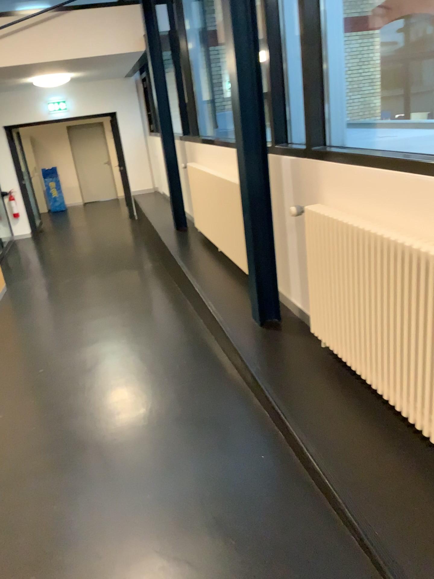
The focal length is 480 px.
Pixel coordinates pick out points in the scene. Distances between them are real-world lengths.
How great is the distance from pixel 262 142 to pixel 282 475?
73.7 inches

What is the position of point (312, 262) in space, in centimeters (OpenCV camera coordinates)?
(50, -11, 250)

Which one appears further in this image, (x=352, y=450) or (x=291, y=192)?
(x=291, y=192)

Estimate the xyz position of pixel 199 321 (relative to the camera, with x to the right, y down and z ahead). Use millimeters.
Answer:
(-143, 319, 4047)

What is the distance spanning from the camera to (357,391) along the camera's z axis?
7.82 ft

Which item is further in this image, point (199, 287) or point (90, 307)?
point (90, 307)

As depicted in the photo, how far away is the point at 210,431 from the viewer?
2449 mm

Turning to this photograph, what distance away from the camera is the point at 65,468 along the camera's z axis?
232cm

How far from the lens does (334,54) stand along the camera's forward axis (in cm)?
255

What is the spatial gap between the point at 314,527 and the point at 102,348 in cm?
243

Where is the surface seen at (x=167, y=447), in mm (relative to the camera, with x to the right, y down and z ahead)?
(-239, 806, 2363)

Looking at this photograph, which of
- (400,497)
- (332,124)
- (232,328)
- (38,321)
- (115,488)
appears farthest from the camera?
(38,321)

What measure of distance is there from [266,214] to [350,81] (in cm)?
89

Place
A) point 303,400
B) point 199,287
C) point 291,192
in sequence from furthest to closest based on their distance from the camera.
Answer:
point 199,287 > point 291,192 > point 303,400

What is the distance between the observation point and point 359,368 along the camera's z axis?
7.64 ft

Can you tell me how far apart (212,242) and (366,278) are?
2807 millimetres

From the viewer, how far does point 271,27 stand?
268cm

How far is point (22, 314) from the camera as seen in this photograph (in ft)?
16.2

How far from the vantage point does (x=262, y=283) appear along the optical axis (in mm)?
3162

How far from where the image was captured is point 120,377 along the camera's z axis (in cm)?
324

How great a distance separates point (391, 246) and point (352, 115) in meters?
1.14

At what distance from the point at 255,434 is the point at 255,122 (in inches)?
69.4
